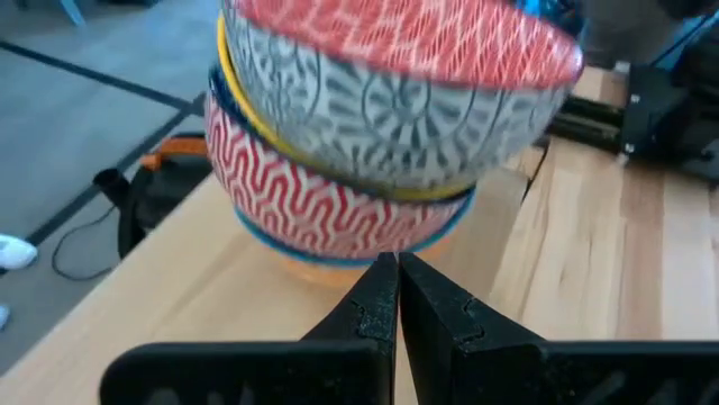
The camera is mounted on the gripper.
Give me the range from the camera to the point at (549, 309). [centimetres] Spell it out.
thirty-five centimetres

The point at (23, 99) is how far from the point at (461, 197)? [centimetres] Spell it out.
two hundred fifty-five centimetres

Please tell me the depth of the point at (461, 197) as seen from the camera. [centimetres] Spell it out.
thirteen centimetres

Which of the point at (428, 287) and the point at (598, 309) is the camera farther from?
the point at (598, 309)

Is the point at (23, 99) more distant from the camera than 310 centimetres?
no

